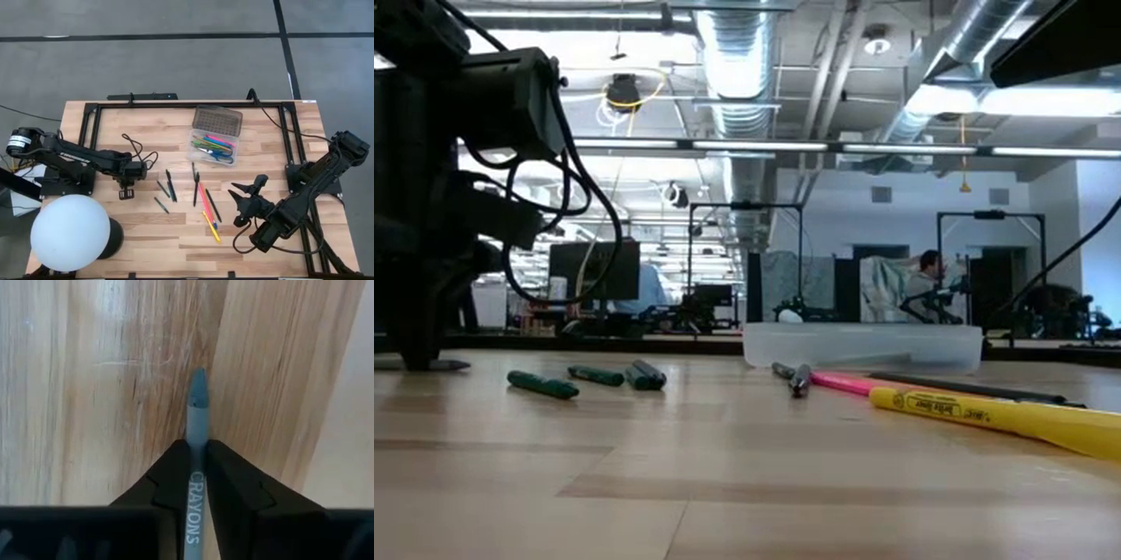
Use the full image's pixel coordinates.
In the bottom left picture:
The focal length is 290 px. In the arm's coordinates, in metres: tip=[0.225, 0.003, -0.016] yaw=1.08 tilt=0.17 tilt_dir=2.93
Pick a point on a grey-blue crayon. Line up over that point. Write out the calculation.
Grey-blue crayon: at (197, 414)
Spot straight below the gripper: (199, 453)
Error right in the image ≈ -0.001 m
Error up in the image ≈ 0.017 m
Image right, in the arm's axes = (cos(yaw), sin(yaw)) = (cos(1.08), sin(1.08)) = (0.471, 0.882)
Image up, in the arm's axes = (-sin(yaw), cos(yaw)) = (-0.882, 0.471)
Move = error right × image right + error up × image up = -0.001 × (0.471, 0.882) + 0.017 × (-0.882, 0.471) = (-0.015, 0.007) m
New position = tip + move = (0.225, 0.003) + (-0.015, 0.007) = (0.210, 0.010) m
Length of the move = √((-0.015)² + 0.007²) = 0.017 m
Lined up already (within 0.02 m)? 0.017 < 0.02, so yes
